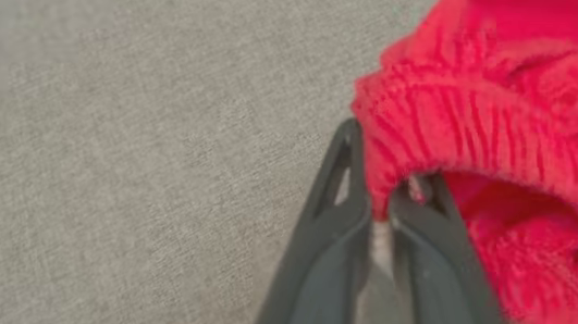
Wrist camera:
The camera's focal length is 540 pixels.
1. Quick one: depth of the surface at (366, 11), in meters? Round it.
I'd say 0.25 meters.
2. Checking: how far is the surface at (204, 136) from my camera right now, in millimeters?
I'd say 247 millimeters.
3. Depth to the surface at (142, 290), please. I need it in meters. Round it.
I'd say 0.23 meters.
